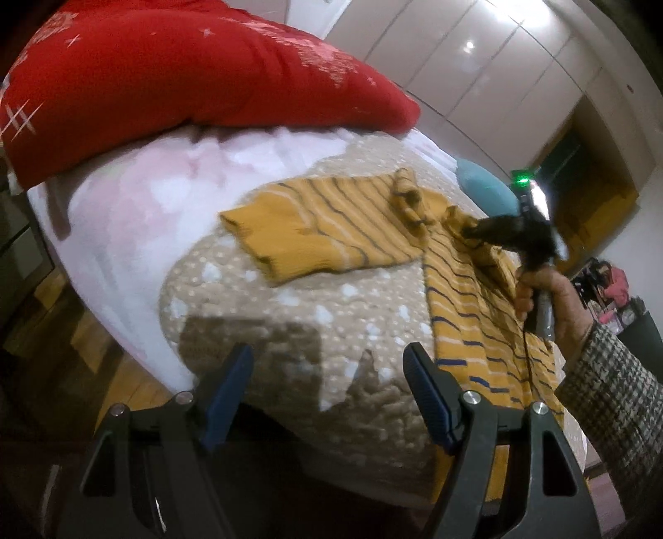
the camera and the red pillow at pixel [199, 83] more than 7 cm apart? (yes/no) Yes.
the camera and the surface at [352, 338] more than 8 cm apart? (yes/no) Yes.
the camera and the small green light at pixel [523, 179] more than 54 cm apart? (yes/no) No.
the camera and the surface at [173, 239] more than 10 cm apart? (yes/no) Yes.
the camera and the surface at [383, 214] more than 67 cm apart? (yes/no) No.
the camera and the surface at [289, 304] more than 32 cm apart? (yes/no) No.
